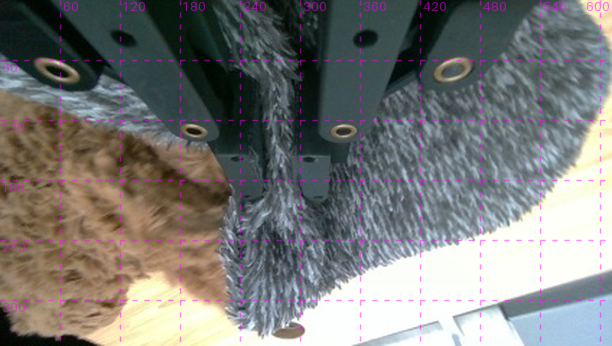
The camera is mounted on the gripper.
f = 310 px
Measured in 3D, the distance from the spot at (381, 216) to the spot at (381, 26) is 0.116 m.
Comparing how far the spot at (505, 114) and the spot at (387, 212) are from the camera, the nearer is the spot at (505, 114).
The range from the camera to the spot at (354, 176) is 0.143 m.
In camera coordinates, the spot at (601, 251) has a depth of 0.317 m.
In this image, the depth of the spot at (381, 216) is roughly 0.153 m.
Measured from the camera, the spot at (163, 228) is 0.151 m away.
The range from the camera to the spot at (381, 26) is 0.049 m.
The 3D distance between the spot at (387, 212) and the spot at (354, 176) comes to 0.027 m.
